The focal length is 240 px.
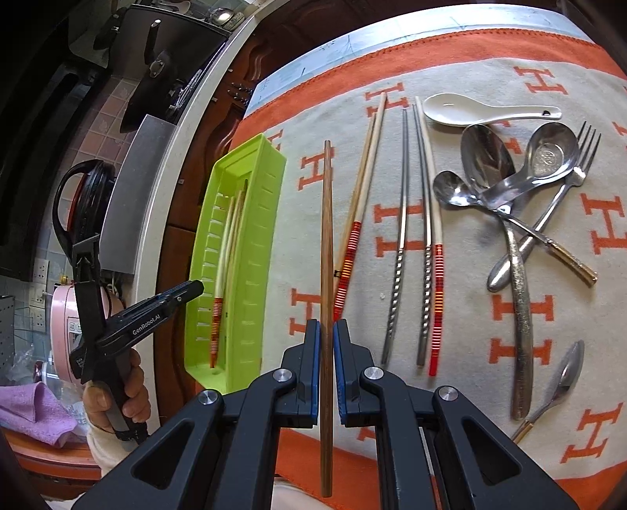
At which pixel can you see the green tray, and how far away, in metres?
(270, 203), 0.256 metres

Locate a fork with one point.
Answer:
(578, 175)

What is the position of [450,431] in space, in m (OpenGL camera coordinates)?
(0.035, -0.044, -0.048)

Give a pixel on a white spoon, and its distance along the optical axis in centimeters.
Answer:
[470, 112], 14.0 centimeters

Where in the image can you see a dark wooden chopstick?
(327, 219)

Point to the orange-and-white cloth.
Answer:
(508, 70)

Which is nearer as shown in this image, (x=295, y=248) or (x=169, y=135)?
(x=295, y=248)

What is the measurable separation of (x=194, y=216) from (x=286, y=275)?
33.0cm

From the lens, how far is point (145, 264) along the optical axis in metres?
0.342

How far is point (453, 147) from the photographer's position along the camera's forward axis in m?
0.154

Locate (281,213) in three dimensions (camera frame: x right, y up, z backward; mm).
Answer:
(-47, 62, -258)

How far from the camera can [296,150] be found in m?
0.265

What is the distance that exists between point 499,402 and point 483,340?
4.7 cm

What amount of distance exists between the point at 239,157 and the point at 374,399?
1.044 ft

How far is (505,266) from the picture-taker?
0.123 meters

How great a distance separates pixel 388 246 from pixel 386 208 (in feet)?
0.102

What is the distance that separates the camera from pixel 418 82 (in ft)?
0.583

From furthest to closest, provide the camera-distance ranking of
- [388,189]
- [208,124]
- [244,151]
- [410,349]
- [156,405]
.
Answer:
[208,124]
[156,405]
[244,151]
[388,189]
[410,349]

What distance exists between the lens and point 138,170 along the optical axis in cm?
35.3

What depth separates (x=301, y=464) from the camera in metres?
0.187

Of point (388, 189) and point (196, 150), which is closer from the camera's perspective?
point (388, 189)

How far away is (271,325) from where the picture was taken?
0.790 ft
